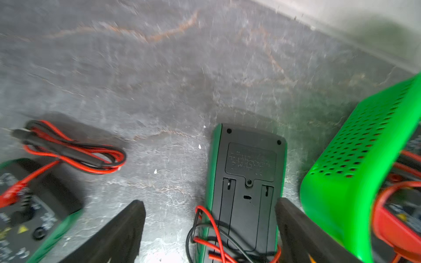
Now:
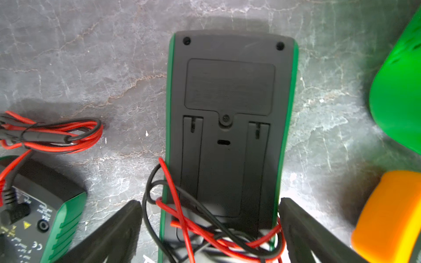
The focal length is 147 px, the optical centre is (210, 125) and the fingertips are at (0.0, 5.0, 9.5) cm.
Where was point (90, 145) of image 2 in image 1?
[112, 171]
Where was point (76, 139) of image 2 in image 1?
[107, 165]
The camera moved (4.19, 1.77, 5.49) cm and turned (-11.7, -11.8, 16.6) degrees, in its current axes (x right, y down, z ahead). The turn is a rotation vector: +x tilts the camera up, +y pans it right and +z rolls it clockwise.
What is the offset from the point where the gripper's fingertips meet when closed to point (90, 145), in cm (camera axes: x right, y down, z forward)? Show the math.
In image 1: (112, 171)
Lens distortion: small
With the camera's turn undone = (112, 171) rotated by (11.7, 11.8, -16.6) degrees = (165, 155)
Parallax in x = 165 − 90 = 75 px
Pixels from centre = 165 − 210 = -45 px
Depth = (focal length × move right − pixels from centre × move ahead) / parallax = (147 × 4.19 − (-45) × 5.49) / 75 = (615.93 − (-247.05)) / 75 = 862.98 / 75 = 11.5 cm
Right of the camera ≈ -9.4 cm
Down from the camera ≈ 1.4 cm
From the fingertips = (right, down, depth) − fingertips = (-9.4, 1.4, 11.5) − (0.0, 5.0, 9.5) = (-9.4, -3.6, 2.0) cm
Between the fingers? no
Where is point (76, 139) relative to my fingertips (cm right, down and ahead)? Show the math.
In image 1: (107, 165)
Lens distortion: small
With the camera's turn undone = (107, 165) rotated by (11.7, 11.8, -16.6) degrees = (159, 152)
Parallax in x = 159 − 76 = 83 px
Pixels from centre = 159 − 210 = -51 px
Depth = (focal length × move right − pixels from centre × move ahead) / parallax = (147 × 4.19 − (-51) × 5.49) / 83 = (615.93 − (-279.99)) / 83 = 895.92 / 83 = 10.8 cm
Right of the camera = (x − centre x) × depth / focal length = (76 − 210) × 10.8 / 147 = -9.8 cm
Down from the camera = (y − centre y) × depth / focal length = (139 − 125) × 10.8 / 147 = 1.0 cm
From the fingertips = (right, down, depth) − fingertips = (-9.8, 1.0, 10.8) − (0.0, 5.0, 9.5) = (-9.8, -4.0, 1.3) cm
Between the fingers? no
